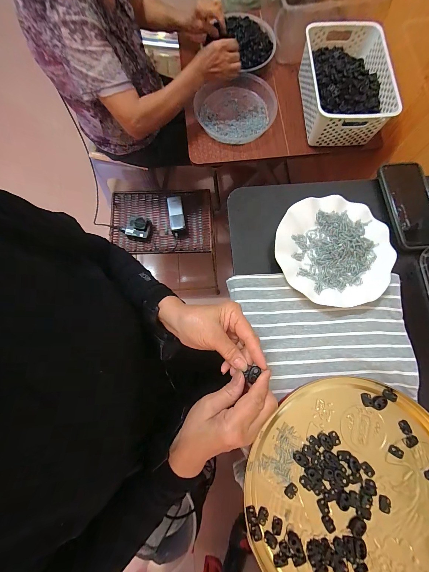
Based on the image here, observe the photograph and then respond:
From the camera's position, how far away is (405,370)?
0.345 meters

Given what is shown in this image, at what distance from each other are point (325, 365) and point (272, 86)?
83.9 cm

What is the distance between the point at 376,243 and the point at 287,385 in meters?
0.271

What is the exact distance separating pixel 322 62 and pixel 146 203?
2.211ft

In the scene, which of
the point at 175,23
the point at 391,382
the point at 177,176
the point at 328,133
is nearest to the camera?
the point at 391,382

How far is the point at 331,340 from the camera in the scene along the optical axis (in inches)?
14.44

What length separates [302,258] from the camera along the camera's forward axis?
0.395 meters

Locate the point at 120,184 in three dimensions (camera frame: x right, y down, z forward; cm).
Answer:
(-41.2, -44.2, 105.6)

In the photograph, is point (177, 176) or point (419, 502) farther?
point (177, 176)

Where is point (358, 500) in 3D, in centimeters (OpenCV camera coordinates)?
(19.2, 28.7, 31.2)

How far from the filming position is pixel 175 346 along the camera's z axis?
35.2 cm

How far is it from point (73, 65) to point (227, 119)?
0.400 meters

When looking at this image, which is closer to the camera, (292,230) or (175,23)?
(292,230)

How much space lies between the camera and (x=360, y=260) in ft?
1.270

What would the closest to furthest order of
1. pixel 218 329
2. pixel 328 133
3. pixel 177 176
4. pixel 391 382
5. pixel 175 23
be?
1. pixel 218 329
2. pixel 391 382
3. pixel 328 133
4. pixel 175 23
5. pixel 177 176

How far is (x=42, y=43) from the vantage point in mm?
575

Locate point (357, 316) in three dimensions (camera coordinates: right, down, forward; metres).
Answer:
(0.226, 0.049, 0.376)

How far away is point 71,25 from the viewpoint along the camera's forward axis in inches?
19.93

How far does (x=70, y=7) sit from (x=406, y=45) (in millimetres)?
880

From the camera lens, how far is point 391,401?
348 millimetres

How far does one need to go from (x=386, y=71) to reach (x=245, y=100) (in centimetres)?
37.7

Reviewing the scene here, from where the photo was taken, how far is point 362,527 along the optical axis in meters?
0.304
